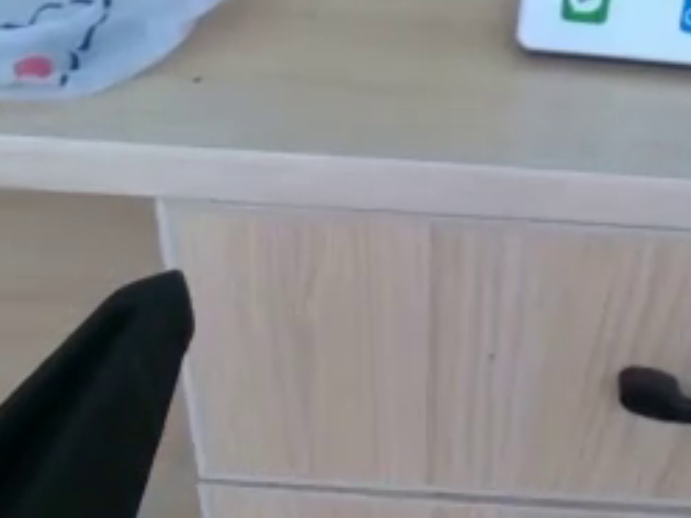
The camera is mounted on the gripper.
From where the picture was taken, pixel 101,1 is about 31.6 cm away.
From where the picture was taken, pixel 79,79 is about 31.0 cm away.
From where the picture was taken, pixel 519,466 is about 33.0 cm away.
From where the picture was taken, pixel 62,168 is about 28.2 cm away.
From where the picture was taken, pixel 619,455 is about 31.9 cm away.
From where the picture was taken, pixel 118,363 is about 11.2 cm away.
